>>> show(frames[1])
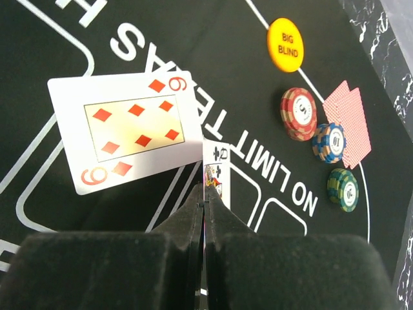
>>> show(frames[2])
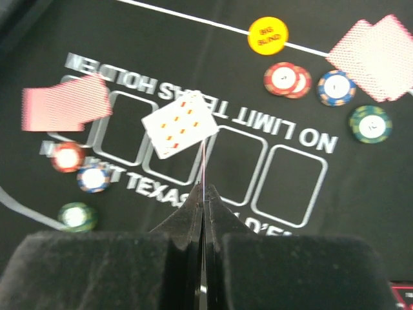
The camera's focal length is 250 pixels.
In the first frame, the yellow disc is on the right.
